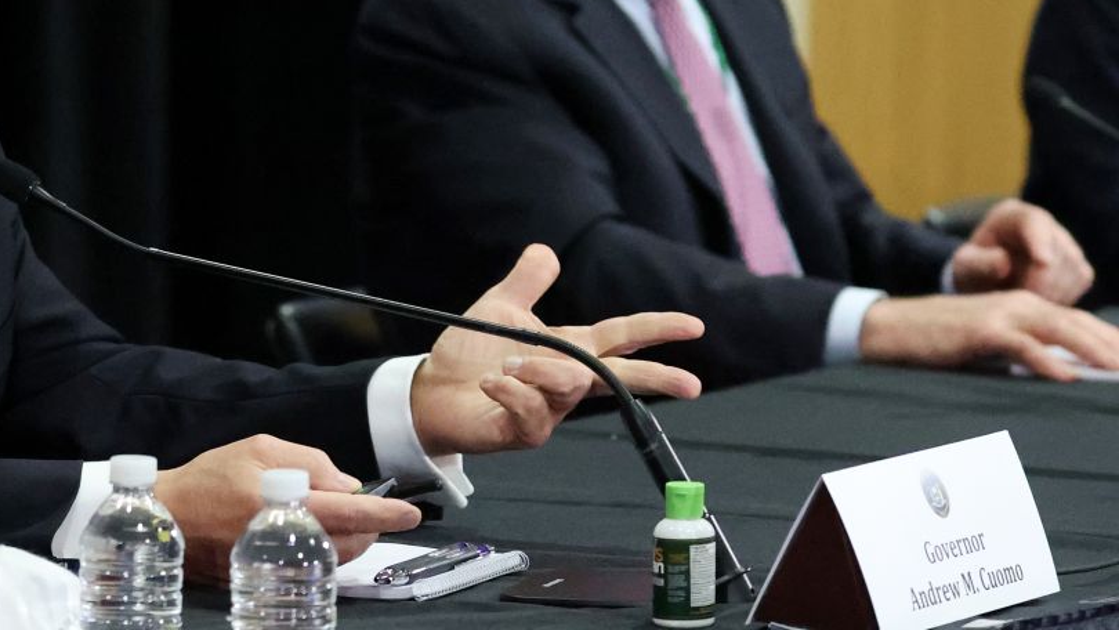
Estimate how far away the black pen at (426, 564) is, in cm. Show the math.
Edge pixels: (375, 584), (486, 544)
Physical span parallel to the image plane ≈ 7.7 cm
Span in the image = √((486 - 375)² + (584 - 544)²) = 118 px
Focal length ≈ 9140 px
Distance = focal length × physical span / span in the image = 9140 × 7.7 / 118 = 596.4 cm
